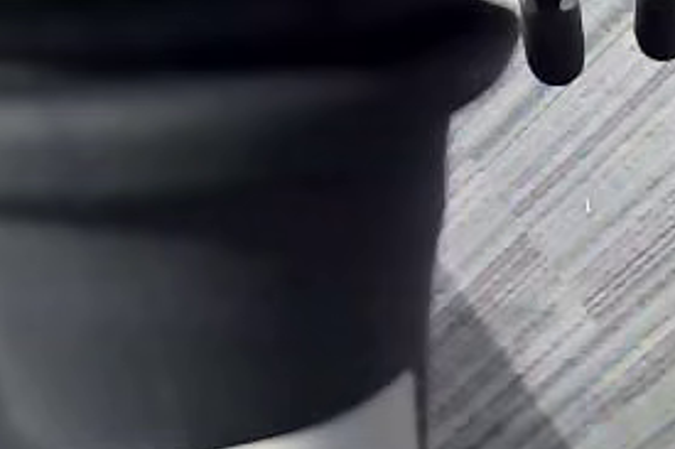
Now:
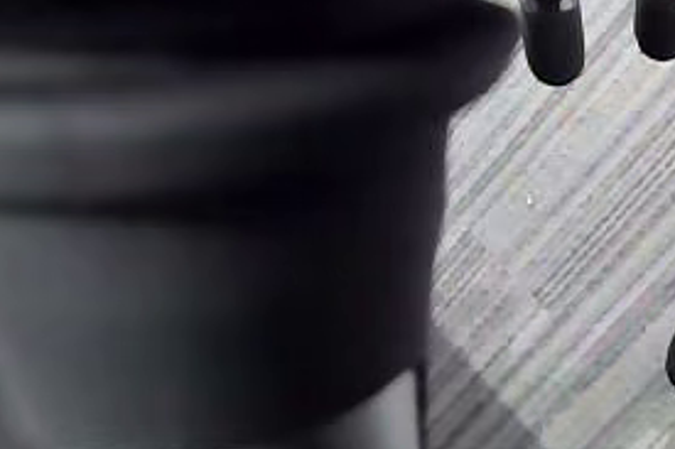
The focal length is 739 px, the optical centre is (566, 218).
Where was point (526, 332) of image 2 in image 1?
[571, 340]
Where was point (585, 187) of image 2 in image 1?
[646, 201]
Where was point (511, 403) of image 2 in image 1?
[549, 410]
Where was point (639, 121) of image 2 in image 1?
out of view
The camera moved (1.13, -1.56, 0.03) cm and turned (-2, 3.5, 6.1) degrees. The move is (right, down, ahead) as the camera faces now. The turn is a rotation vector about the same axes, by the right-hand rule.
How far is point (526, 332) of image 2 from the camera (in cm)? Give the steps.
Match in image 1: (571, 340)
Lens distortion: small
Without the rotation = (571, 340) rotated by (2, -3.5, -6.1) degrees = (538, 315)
Shift in y = 315 - 332 = -17 px
Pixels from centre = 315 - 218 = 97 px
Depth = (focal length * move down - pixels from centre * move ahead) / shift = (739 * (-1.56) - 97 * 0.03) / (-17) = (-1152.84 - 2.91) / (-17) = -1155.75 / (-17) = 68.0 cm
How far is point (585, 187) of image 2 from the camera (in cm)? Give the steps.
Match in image 1: (646, 201)
Lens distortion: small
Without the rotation = (646, 201) rotated by (2, -3.5, -6.1) degrees = (597, 169)
Shift in y = 169 - 187 = -18 px
Pixels from centre = 169 - 218 = -49 px
Depth = (focal length * move down - pixels from centre * move ahead) / shift = (739 * (-1.56) - (-49) * 0.03) / (-18) = (-1152.84 - (-1.47)) / (-18) = -1151.37 / (-18) = 64.0 cm
